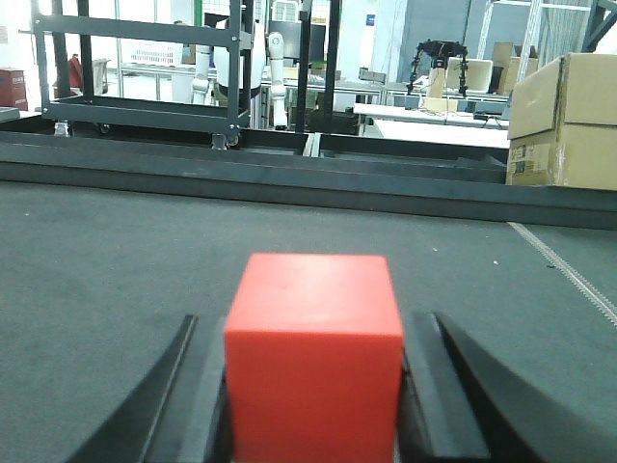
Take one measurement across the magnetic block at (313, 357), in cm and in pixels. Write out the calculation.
Physical size: about 3.3 cm
Endpoints: (226, 357), (403, 357)
Size in the image = 403 - 226 = 177 px
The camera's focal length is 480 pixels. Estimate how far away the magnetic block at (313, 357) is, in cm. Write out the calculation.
Distance from the camera = focal length * physical size / size in the image = 480 * 3.3 / 177 = 8.9 cm
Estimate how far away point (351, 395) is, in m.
0.090
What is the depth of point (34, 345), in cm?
50.2
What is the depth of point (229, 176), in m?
0.974
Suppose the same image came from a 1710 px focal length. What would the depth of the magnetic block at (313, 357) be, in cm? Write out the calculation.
Distance from the camera = focal length * physical size / size in the image = 1710 * 3.3 / 177 = 31.9 cm
